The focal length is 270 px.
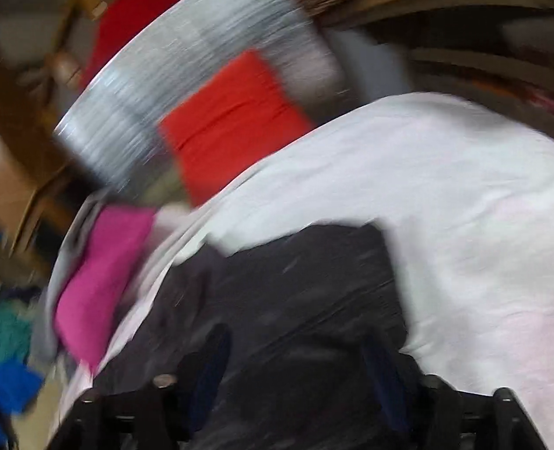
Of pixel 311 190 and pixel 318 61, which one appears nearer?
pixel 311 190

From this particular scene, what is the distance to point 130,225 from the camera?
19.57 inches

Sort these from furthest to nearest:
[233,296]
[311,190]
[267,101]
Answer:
[267,101], [311,190], [233,296]

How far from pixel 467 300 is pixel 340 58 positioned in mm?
869

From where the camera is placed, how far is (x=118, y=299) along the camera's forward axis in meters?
0.487

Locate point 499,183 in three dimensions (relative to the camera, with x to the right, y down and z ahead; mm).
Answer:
(224, -51, 204)

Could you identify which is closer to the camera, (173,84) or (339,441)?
(339,441)

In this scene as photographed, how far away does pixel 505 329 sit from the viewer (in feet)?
0.410

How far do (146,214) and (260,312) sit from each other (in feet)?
1.233

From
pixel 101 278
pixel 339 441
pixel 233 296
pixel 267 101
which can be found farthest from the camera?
pixel 267 101

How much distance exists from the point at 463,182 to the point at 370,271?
16.2 centimetres

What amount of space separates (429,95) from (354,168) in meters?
0.245

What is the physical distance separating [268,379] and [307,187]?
0.282m

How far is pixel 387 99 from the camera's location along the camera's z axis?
0.504 meters

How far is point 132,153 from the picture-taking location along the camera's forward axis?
88.8cm

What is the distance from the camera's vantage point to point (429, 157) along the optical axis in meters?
0.294

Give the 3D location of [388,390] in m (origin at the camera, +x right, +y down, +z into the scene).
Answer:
(0.037, 0.055, 0.072)

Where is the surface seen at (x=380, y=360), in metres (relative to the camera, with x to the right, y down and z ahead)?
(0.038, 0.049, 0.084)

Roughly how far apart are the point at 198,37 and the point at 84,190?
0.728 m

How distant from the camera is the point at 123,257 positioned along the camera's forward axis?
0.475 metres

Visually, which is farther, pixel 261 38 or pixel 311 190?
pixel 261 38

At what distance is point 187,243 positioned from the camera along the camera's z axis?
535 mm

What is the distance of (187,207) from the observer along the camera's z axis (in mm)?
707
